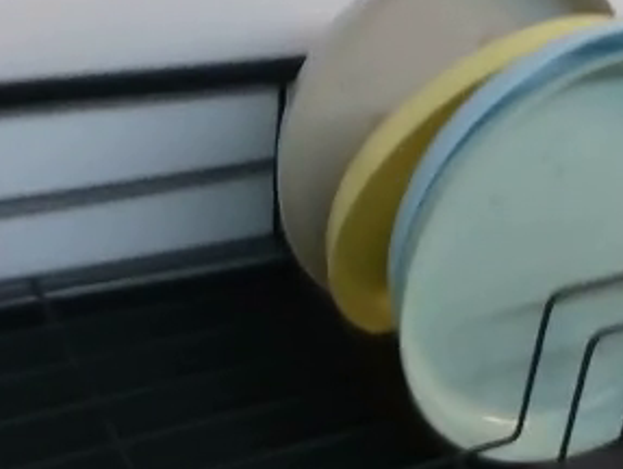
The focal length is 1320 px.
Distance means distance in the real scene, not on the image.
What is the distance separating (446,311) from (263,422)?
10.9 cm

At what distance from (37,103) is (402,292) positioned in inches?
8.05

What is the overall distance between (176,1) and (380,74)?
0.104 metres

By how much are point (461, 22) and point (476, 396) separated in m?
0.165

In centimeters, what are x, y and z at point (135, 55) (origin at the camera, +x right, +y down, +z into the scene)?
(-7.9, -8.1, 62.2)

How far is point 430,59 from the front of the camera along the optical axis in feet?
1.911

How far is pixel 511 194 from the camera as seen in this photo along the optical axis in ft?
1.671

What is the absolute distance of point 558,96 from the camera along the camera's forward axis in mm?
497

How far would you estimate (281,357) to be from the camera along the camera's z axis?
0.626m

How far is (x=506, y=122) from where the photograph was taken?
0.480m

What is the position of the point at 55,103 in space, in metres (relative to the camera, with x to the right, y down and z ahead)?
(-0.113, -0.058, 0.613)

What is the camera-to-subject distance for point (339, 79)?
0.575 meters

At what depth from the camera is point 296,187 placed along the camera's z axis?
58.0 centimetres

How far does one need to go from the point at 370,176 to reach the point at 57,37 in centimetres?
17.0

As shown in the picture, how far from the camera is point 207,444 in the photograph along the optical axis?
0.569 m

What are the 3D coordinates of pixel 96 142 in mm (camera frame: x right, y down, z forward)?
(-99, -43, 637)

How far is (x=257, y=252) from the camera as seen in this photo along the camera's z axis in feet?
2.278

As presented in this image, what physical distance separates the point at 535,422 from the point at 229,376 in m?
0.144
